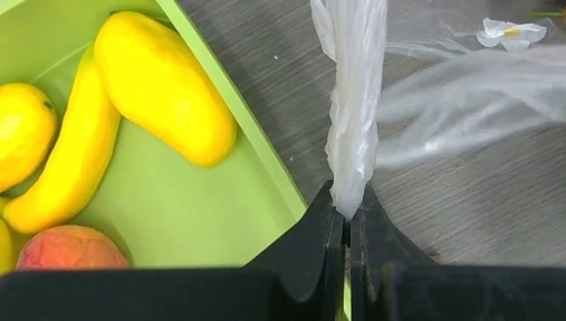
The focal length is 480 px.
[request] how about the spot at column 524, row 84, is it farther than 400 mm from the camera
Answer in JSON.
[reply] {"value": false}
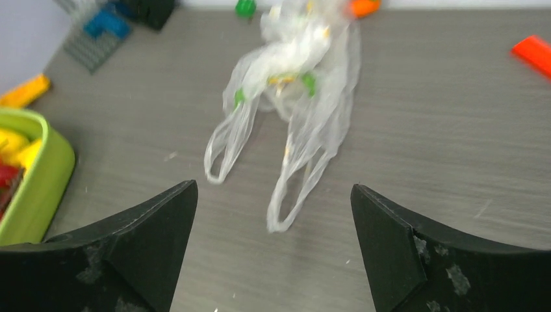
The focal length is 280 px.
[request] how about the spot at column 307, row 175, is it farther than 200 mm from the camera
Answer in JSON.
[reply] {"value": true}
